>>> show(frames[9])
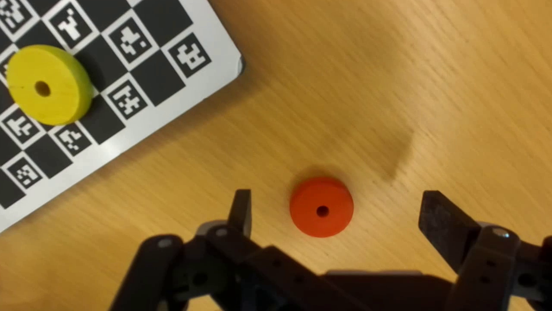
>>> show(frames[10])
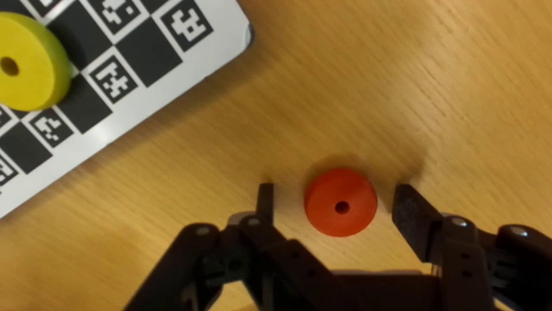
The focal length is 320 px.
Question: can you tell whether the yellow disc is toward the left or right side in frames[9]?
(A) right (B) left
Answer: (B)

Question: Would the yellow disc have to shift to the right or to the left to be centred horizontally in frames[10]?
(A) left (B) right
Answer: (B)

